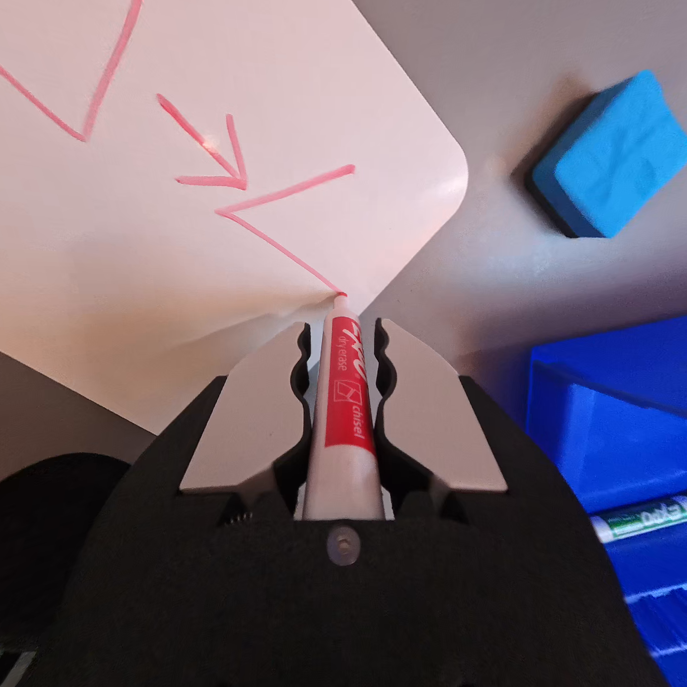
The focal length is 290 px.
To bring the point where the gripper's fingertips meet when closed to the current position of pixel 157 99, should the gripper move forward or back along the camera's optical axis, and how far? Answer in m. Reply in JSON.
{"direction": "back", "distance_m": 0.023}

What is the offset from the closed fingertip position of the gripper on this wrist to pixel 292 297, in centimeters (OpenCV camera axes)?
(-2.7, -1.7, 1.3)

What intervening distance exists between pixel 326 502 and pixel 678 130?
210mm

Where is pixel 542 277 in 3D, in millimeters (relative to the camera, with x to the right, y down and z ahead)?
(116, -39, 169)

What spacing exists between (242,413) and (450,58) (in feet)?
0.558

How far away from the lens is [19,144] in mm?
122

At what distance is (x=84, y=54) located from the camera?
0.374 feet

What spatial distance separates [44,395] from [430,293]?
227 mm

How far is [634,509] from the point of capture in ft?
0.778

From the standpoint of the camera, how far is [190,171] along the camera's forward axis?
13.2 cm

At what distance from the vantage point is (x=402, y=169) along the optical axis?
140 millimetres

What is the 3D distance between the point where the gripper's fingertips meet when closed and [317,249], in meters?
0.043

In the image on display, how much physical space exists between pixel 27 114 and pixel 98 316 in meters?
0.086

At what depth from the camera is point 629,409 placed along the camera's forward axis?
21.0 centimetres

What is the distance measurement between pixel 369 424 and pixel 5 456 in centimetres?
23.6

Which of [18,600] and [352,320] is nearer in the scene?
[352,320]

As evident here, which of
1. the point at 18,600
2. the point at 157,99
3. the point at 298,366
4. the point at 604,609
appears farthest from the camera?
the point at 18,600

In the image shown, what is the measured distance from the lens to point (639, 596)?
0.207m

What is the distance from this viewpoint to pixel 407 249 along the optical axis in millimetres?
154

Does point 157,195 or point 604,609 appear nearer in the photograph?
point 604,609

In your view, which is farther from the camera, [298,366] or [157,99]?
[157,99]

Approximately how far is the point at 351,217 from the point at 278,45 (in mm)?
72

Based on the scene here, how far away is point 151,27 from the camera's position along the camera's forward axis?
4.45 inches

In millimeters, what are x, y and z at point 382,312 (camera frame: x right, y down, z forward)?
(23, -18, 166)

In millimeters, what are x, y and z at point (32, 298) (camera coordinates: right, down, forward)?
(-156, -22, 144)

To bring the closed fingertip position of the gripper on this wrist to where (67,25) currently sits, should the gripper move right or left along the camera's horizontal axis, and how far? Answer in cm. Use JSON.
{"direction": "left", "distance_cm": 10.6}

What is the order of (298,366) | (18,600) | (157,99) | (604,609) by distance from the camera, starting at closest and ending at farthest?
(604,609) → (298,366) → (157,99) → (18,600)
